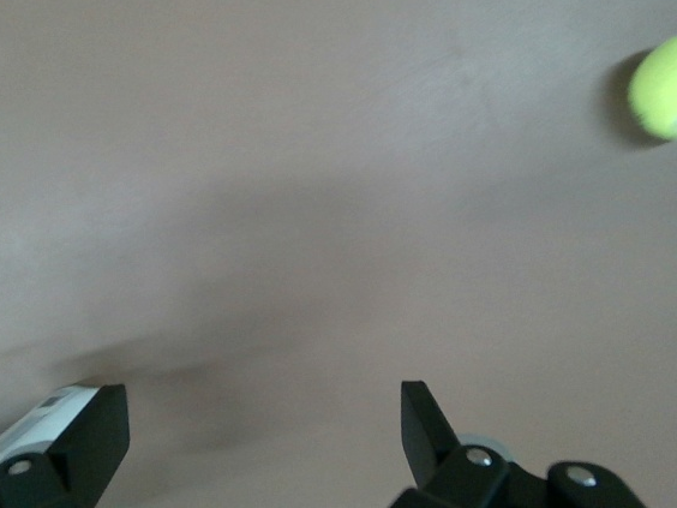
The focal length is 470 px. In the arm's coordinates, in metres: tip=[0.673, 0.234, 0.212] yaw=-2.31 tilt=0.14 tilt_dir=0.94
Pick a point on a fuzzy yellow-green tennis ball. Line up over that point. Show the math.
Fuzzy yellow-green tennis ball: pixel (654, 81)
Where the gripper would land: (317, 260)
Offset right in the image ≈ 0.220 m
Offset up in the image ≈ 0.128 m
Image right, in the arm's axes = (cos(yaw), sin(yaw)) = (cos(-2.31), sin(-2.31)) = (-0.674, -0.739)
Image up, in the arm's axes = (-sin(yaw), cos(yaw)) = (0.739, -0.674)
Move = offset right * image right + offset up * image up = 0.220 * (-0.674, -0.739) + 0.128 * (0.739, -0.674) = (-0.054, -0.249) m
New position = tip + move = (0.673, 0.234) + (-0.054, -0.249) = (0.619, -0.015) m
Distance to move = sqrt((-0.054)^2 + (-0.249)^2) = 0.255 m
Lined up before moving (within 0.02 m)? 0.255 >= 0.02, so no
